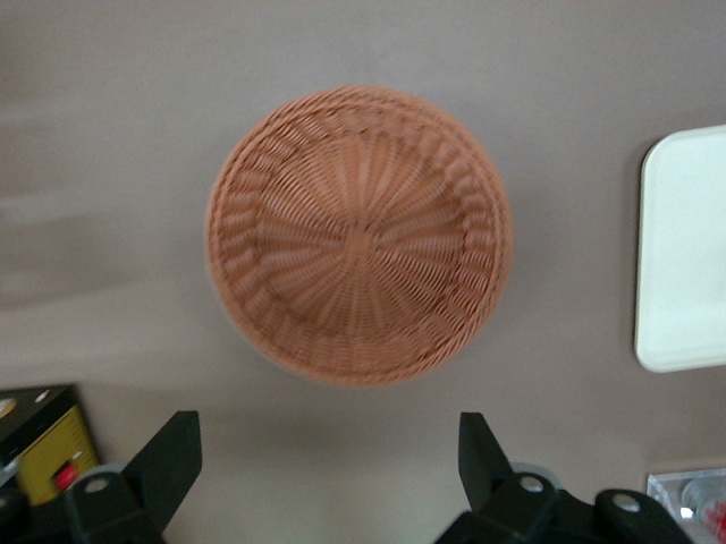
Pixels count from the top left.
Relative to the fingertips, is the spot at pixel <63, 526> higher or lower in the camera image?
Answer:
lower
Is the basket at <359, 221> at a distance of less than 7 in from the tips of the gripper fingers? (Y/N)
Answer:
N
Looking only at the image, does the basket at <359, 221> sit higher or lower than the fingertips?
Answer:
higher
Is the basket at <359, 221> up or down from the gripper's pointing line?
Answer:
up
